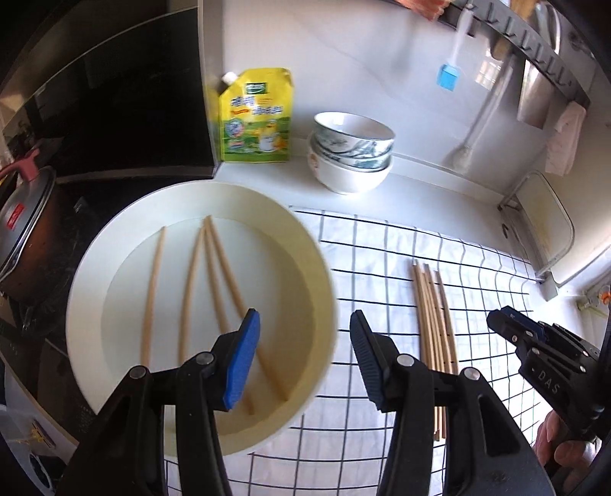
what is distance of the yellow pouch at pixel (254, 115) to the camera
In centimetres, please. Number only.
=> 33.8
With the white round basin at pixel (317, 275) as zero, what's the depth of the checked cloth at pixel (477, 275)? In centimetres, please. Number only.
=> 9.3
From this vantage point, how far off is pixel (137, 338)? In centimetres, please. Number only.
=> 19.5
